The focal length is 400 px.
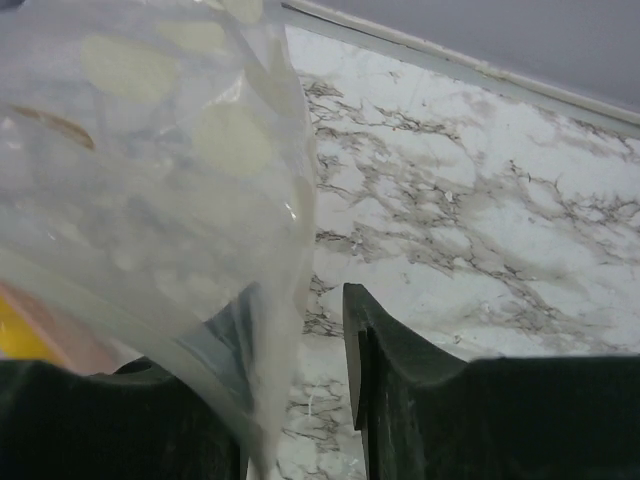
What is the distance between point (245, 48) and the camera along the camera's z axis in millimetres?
503

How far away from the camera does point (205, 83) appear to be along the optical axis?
488 mm

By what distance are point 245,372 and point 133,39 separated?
0.540 m

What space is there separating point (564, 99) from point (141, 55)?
51.9cm

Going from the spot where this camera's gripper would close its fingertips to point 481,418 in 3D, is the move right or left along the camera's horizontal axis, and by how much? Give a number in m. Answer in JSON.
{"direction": "right", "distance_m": 0.022}

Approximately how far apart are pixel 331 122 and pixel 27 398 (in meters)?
0.449

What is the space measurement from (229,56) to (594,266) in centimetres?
49.1

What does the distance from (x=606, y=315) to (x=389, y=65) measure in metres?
0.363

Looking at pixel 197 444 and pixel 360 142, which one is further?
pixel 360 142

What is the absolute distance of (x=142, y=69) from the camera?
19.17 inches

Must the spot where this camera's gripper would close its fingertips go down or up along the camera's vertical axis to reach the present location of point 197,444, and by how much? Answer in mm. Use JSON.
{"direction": "down", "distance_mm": 18}

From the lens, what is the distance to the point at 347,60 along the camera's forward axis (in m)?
0.474

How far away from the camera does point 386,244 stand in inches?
16.46

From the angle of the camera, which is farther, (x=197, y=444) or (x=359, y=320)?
(x=359, y=320)

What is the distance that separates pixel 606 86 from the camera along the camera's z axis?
442 millimetres

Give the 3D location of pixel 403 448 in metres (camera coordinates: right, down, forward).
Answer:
(0.014, 0.035, 0.066)

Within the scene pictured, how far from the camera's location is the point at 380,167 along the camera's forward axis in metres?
0.439

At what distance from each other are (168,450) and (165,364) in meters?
0.019

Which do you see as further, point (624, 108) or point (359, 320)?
point (624, 108)

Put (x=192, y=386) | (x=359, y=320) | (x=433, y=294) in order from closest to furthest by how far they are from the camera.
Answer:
(x=192, y=386)
(x=359, y=320)
(x=433, y=294)

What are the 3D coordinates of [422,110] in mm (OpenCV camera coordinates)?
(117, -153, 456)

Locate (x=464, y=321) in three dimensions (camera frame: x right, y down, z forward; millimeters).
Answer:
(144, 81, 397)

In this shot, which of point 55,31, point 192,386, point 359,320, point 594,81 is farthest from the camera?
point 55,31

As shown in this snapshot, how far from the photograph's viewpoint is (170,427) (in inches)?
2.24

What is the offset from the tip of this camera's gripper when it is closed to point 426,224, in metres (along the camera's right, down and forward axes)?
(0.119, -0.037, 0.273)

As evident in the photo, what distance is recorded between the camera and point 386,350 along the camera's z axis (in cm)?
8.3

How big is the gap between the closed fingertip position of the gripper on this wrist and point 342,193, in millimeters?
294
